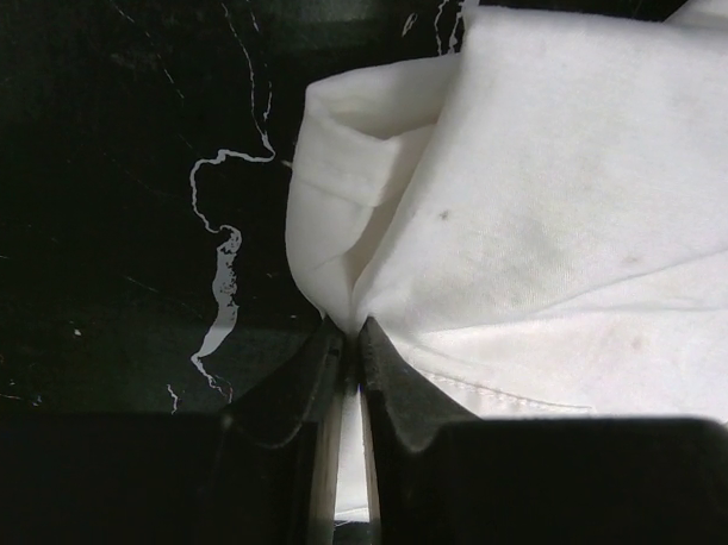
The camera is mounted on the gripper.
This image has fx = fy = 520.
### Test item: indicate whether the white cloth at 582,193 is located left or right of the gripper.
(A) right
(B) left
A

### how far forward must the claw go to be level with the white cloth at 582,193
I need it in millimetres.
8 mm

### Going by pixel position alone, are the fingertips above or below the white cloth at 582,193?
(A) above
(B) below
B

